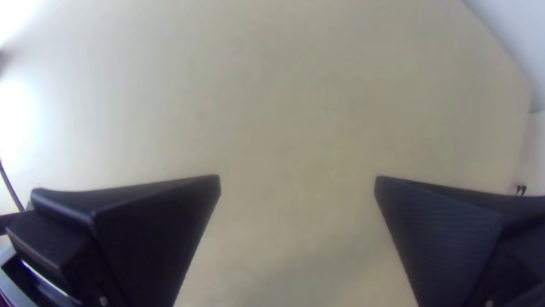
Depth to point x=294, y=226, please. [centimeters]

~27.7 centimetres

How far is point x=172, y=10 from where the picture was taken in centimeters?

~27.4 centimetres

Checking: how far is point x=84, y=112 from my camera right now in centimeters?

~26.6 centimetres

